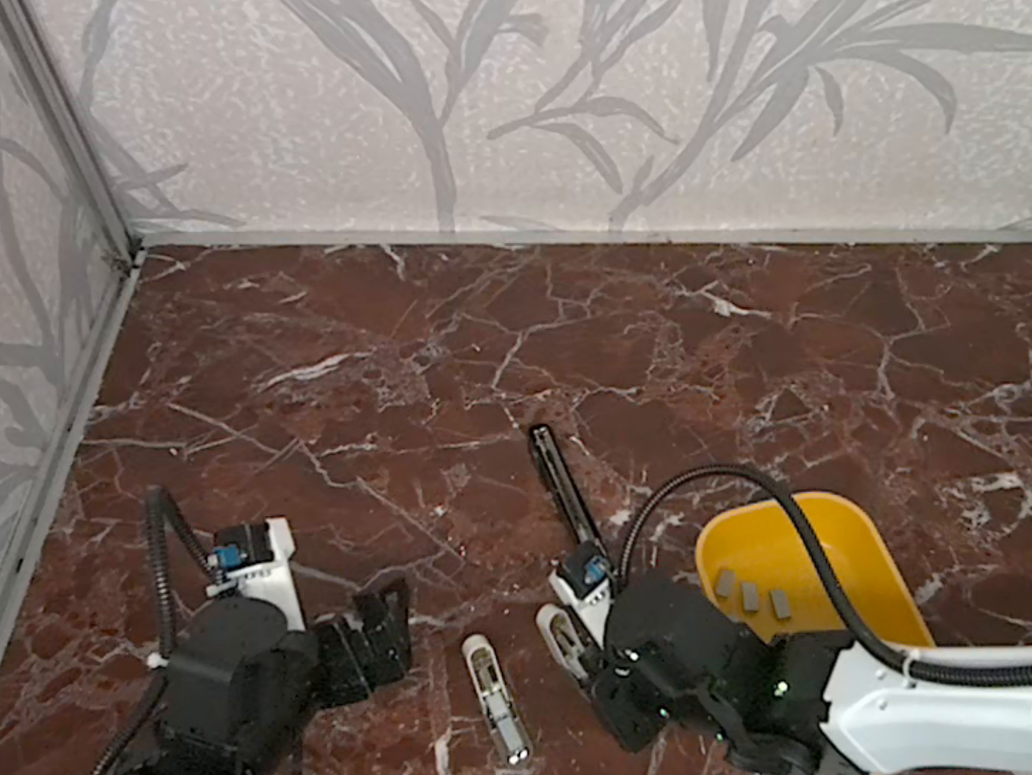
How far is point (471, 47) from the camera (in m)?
1.086
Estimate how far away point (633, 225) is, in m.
1.275
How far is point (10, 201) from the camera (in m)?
1.061
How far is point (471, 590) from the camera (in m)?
0.957
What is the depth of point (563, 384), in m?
1.107
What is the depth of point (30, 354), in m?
1.101
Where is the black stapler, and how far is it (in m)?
(552, 464), 1.017 m
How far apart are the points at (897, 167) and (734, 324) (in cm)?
27.2
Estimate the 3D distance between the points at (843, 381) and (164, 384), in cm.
72.2
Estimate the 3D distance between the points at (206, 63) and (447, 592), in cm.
59.7
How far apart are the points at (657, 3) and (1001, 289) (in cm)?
51.8
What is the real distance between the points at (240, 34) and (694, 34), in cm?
46.3
